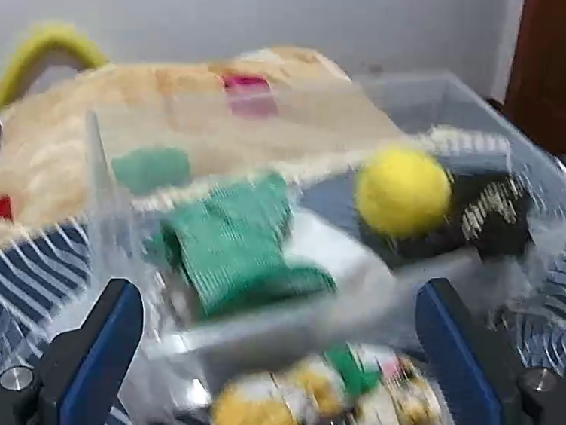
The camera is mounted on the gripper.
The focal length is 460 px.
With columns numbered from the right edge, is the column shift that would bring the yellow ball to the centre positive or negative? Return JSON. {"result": "positive"}
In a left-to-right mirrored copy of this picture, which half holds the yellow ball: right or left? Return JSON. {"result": "left"}
